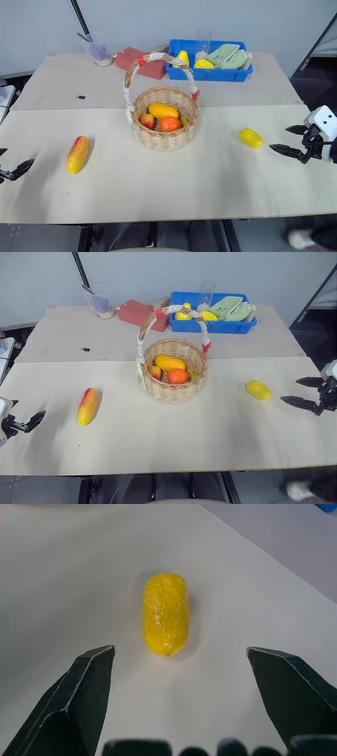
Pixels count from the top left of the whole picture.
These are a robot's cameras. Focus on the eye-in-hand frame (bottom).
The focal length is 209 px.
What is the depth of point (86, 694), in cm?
6.8
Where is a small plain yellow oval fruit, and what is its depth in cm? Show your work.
Location: (165, 613)
Endpoints: (164, 655), (167, 573)
Apparent size = √((167 − 164)² + (655 − 573)²) = 82 px
Physical size ≈ 7.8 cm
Depth = focal length × physical size ÷ apparent size = 209 × 7.8 ÷ 82 = 19.9 cm
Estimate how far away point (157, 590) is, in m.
0.189
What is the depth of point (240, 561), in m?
0.279
